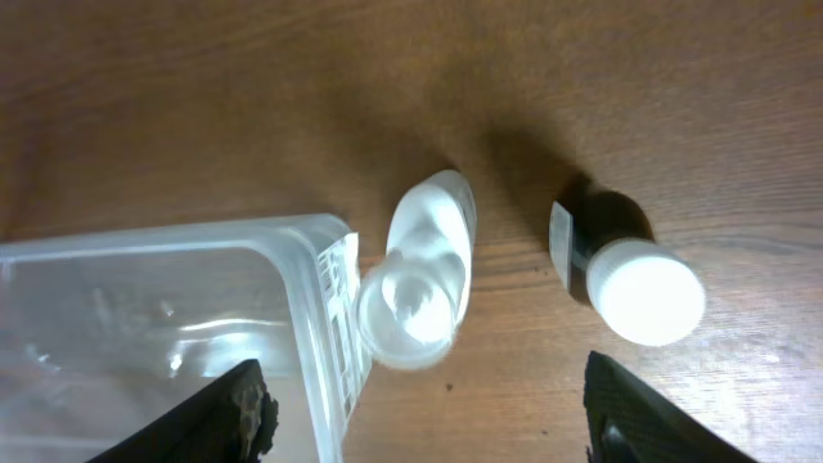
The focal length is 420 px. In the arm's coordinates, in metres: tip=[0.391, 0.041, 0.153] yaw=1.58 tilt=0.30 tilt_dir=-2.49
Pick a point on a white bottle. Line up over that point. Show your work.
White bottle: pixel (413, 302)
Going straight down, the gripper lands at: (421, 341)
Error right in the picture ≈ -0.003 m
Error up in the picture ≈ 0.011 m
Picture right, in the arm's axes = (cos(yaw), sin(yaw)) = (cos(1.58), sin(1.58)) = (-0.009, 1.000)
Picture up, in the arm's axes = (-sin(yaw), cos(yaw)) = (-1.000, -0.009)
Move = error right · picture right + error up · picture up = -0.003 · (-0.009, 1.000) + 0.011 · (-1.000, -0.009) = (-0.011, -0.003) m
Target = tip + move = (0.391, 0.041) + (-0.011, -0.003) = (0.380, 0.038) m
Length of the move = √((-0.011)² + (-0.003)²) = 0.011 m
Lined up already (within 0.02 m)? 0.011 < 0.02, so yes
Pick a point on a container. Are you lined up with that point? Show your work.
Container: pixel (142, 308)
Going straight down, the gripper lands at: (421, 341)
Error right in the picture ≈ -0.233 m
Error up in the picture ≈ -0.065 m (as if seen from straight overhead; perspective puts the point's pixel above the landing spot)
Picture right, in the arm's axes = (cos(yaw), sin(yaw)) = (cos(1.58), sin(1.58)) = (-0.009, 1.000)
Picture up, in the arm's axes = (-sin(yaw), cos(yaw)) = (-1.000, -0.009)
Move = error right · picture right + error up · picture up = -0.233 · (-0.009, 1.000) + (-0.065) · (-1.000, -0.009) = (0.067, -0.232) m
Target = tip + move = (0.391, 0.041) + (0.067, -0.232) = (0.458, -0.191) m
Length of the move = √(0.067² + (-0.232)²) = 0.241 m
Lined up (within 0.02 m)? 0.241 ≥ 0.02, so no
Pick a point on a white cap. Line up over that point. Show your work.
White cap: pixel (647, 293)
Going straight down, the gripper lands at: (421, 341)
Error right in the picture ≈ 0.066 m
Error up in the picture ≈ 0.008 m
Picture right, in the arm's axes = (cos(yaw), sin(yaw)) = (cos(1.58), sin(1.58)) = (-0.009, 1.000)
Picture up, in the arm's axes = (-sin(yaw), cos(yaw)) = (-1.000, -0.009)
Move = error right · picture right + error up · picture up = 0.066 · (-0.009, 1.000) + 0.008 · (-1.000, -0.009) = (-0.009, 0.066) m
Target = tip + move = (0.391, 0.041) + (-0.009, 0.066) = (0.382, 0.107) m
Length of the move = √((-0.009)² + 0.066²) = 0.067 m
Lined up already (within 0.02 m)? 0.067 ≥ 0.02, so no
